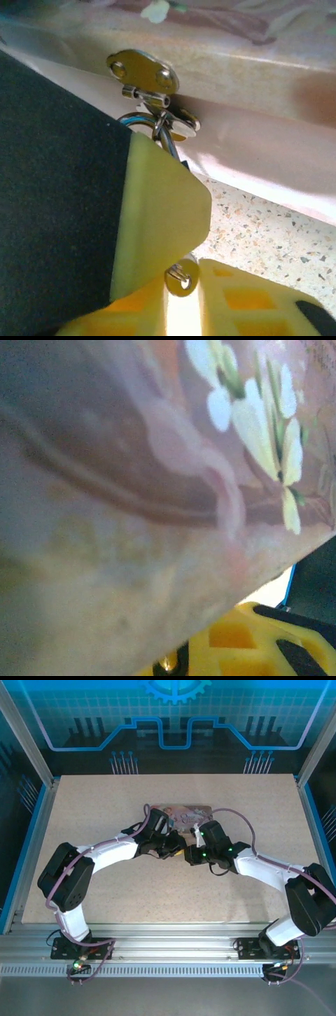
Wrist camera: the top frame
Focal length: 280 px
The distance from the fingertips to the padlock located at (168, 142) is 5 centimetres.
